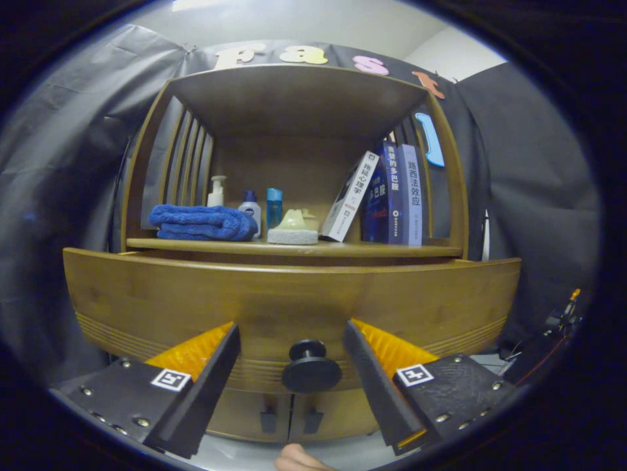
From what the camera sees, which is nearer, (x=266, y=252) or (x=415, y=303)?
(x=415, y=303)

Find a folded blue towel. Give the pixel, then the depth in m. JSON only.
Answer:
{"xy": [202, 224], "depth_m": 0.306}

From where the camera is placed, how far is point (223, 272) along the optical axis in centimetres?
14.4

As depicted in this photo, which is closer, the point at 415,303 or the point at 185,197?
the point at 415,303

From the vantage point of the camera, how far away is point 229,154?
1.979 ft

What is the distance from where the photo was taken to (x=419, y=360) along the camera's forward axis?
0.085 metres

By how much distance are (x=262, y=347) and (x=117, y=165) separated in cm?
83.4

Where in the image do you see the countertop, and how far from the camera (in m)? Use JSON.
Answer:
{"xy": [294, 248], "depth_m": 0.271}

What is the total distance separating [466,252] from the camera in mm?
293

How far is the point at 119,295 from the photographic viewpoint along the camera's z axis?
13.1 centimetres

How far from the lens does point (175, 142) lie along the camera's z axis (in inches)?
13.71

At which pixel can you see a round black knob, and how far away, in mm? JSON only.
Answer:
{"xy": [310, 367], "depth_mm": 115}

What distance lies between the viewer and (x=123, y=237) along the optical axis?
0.231 m

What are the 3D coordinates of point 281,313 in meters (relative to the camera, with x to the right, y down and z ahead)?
(-0.023, 0.066, 0.148)

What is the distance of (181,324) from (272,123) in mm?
605

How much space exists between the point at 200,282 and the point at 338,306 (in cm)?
10.7

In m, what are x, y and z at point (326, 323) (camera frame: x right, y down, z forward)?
(0.011, 0.077, 0.152)

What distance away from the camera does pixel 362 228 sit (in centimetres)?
62.5

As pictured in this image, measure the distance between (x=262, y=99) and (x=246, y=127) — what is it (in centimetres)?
16.3

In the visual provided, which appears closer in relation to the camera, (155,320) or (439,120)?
(155,320)
